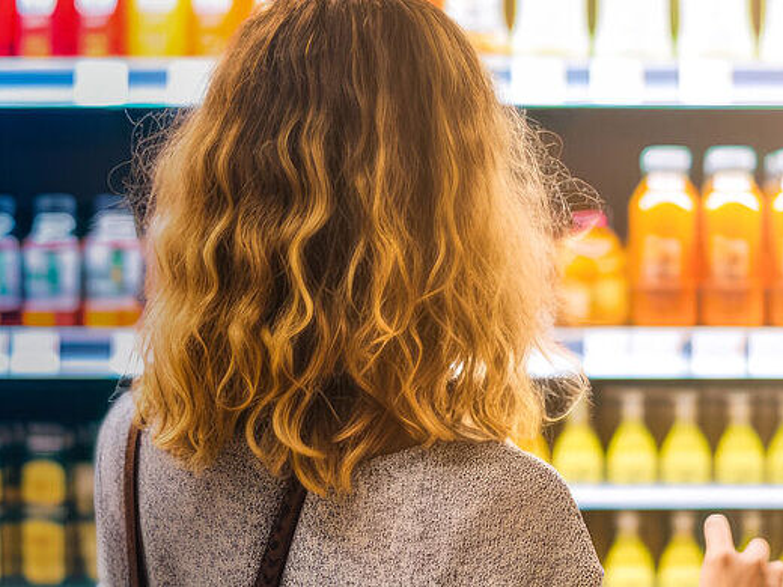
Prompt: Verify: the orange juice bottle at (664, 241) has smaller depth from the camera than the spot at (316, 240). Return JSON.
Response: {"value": false}

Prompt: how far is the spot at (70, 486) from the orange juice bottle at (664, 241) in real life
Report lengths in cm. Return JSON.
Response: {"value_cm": 74.8}

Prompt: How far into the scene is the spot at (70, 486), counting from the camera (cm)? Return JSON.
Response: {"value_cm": 177.4}

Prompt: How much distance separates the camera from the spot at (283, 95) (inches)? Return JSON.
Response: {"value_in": 37.5}

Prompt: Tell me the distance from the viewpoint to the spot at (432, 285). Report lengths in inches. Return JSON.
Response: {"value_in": 37.3}

